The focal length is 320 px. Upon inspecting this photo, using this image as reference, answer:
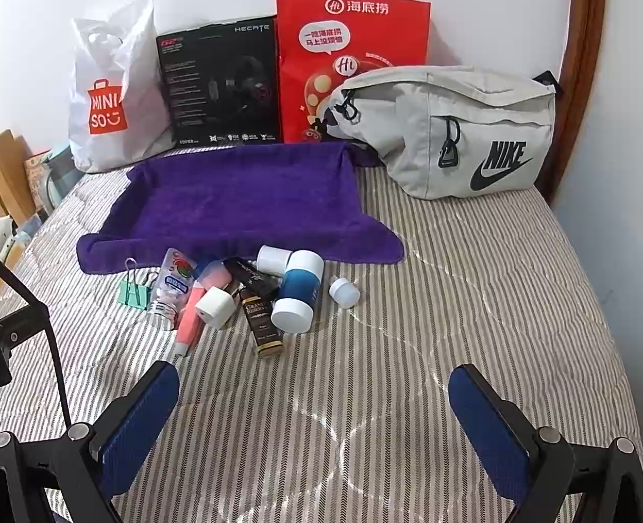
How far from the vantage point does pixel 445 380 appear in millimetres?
250

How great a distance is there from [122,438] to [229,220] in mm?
351

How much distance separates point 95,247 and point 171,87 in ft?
1.069

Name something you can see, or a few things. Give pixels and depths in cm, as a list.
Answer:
- grey Nike pouch (458, 129): 33.9 cm
- small white cap (343, 291): 29.7 cm
- dark box (262, 327): 27.9 cm
- white charger cube (214, 308): 27.7 cm
- purple towel (241, 201): 42.0 cm
- blue-and-white bottle (299, 291): 28.0 cm

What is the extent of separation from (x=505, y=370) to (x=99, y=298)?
1.475 feet

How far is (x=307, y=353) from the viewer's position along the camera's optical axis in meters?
0.273

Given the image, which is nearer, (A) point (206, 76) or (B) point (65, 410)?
(B) point (65, 410)

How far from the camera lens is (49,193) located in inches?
19.51

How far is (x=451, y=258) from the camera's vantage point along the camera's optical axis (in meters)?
0.351

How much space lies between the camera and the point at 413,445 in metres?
0.213

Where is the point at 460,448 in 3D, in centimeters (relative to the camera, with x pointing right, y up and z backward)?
(11.4, -15.0, -20.7)

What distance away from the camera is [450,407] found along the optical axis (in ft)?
0.764

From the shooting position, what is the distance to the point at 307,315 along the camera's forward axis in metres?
0.270

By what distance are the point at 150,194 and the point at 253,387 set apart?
35.5cm

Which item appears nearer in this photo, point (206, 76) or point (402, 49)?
point (402, 49)

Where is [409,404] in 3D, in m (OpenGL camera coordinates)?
(0.074, -0.118, -0.238)

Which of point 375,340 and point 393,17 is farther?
point 393,17

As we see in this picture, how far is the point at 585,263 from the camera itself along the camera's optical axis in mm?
511
